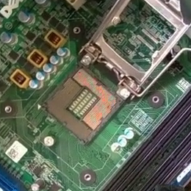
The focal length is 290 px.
Question: Let me know the depth of point [120, 90]. Answer in centimetres.
Answer: approximately 21.0 cm

Question: Measure how far point [31, 154] and point [50, 0] are from each other. Answer in centimetres.
Answer: approximately 11.2 cm

Question: Camera distance of point [31, 154]? Answer in centimetres.
Answer: approximately 22.2 cm

Question: If I'm looking through this camera, how far away is point [40, 170]? Answer in centimetres.
Answer: approximately 22.0 cm

